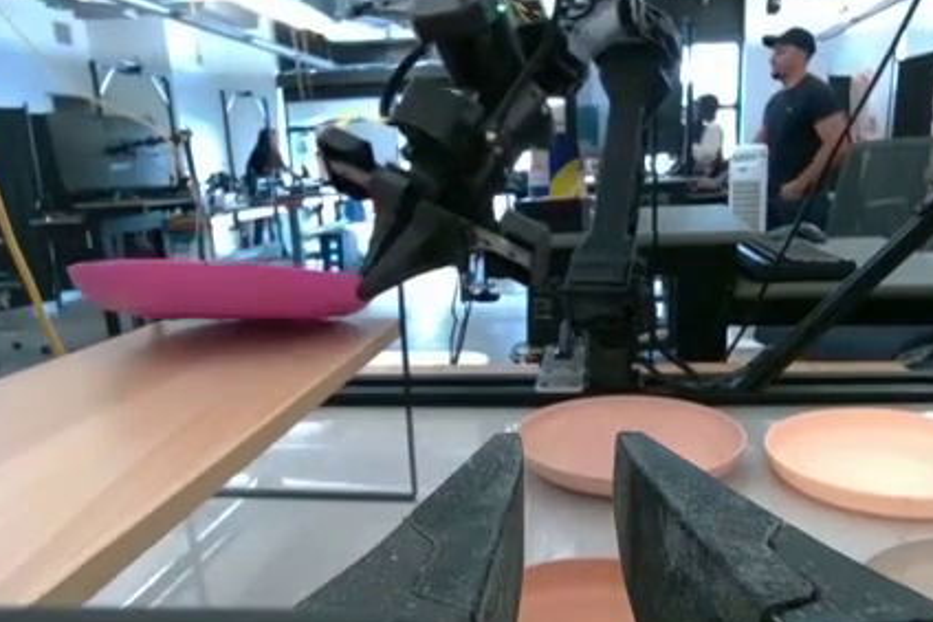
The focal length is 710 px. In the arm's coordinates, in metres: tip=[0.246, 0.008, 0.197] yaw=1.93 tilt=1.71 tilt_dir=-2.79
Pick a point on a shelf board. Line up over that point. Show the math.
Shelf board: pixel (86, 445)
Where the gripper would land: below the image
Error right in the image ~ -0.193 m
Error up in the image ~ 0.183 m
Image right, in the arm's axes = (cos(yaw), sin(yaw)) = (cos(1.93), sin(1.93)) = (-0.352, 0.936)
Image up, in the arm's axes = (-sin(yaw), cos(yaw)) = (-0.936, -0.352)
Move = error right * image right + error up * image up = -0.193 * (-0.352, 0.936) + 0.183 * (-0.936, -0.352) = (-0.103, -0.245) m
New position = tip + move = (0.246, 0.008) + (-0.103, -0.245) = (0.143, -0.237) m
Length of the move = sqrt((-0.103)**2 + (-0.245)**2) = 0.266 m
Lined up before moving (within 0.02 m)? 0.266 >= 0.02, so no
